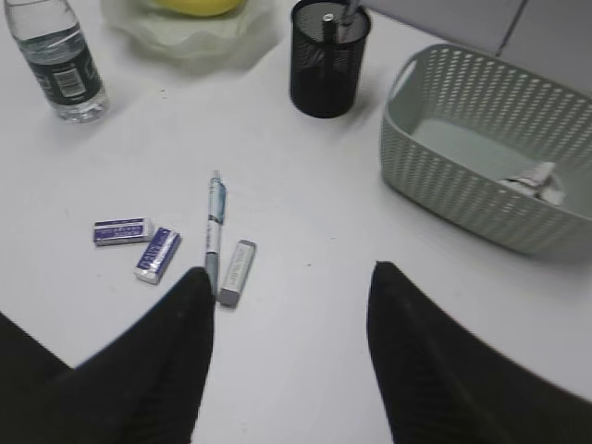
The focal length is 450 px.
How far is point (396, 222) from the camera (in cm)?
42.9
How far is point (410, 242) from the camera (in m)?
0.417
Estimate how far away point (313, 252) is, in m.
0.407
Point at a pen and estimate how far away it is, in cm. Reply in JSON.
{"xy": [216, 187], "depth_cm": 43.8}
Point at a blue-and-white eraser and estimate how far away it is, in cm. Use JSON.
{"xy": [161, 249], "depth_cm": 38.8}
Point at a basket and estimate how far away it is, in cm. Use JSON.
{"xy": [472, 119], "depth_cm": 48.5}
